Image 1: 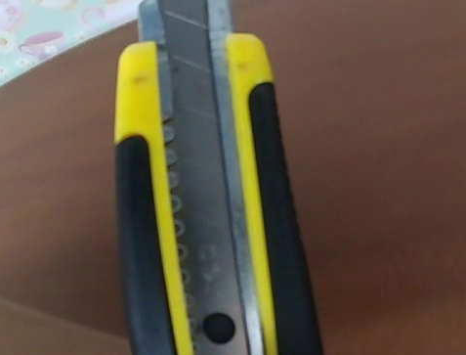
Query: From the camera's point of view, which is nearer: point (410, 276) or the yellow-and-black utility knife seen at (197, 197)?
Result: yellow-and-black utility knife seen at (197, 197)
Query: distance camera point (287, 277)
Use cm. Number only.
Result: 6.4
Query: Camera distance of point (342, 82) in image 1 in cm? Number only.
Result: 27.1
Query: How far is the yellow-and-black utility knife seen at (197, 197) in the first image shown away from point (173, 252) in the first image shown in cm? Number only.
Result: 1.0
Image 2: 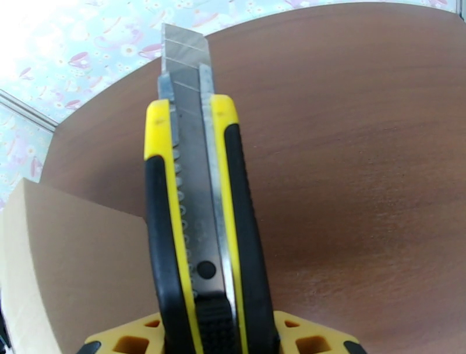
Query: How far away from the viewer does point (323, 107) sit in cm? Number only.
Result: 23.2
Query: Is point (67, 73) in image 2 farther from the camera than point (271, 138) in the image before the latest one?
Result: yes
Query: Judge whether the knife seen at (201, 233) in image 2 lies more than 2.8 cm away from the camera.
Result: yes
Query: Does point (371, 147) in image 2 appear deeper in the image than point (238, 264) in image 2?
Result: yes
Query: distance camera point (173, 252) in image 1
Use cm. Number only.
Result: 6.4
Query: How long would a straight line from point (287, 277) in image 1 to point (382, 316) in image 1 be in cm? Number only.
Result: 16.1
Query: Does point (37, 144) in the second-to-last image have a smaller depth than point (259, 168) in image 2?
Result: no
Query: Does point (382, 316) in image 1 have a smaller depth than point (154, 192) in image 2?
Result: no
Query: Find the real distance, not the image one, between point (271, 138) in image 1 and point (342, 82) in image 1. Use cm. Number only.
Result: 22.0
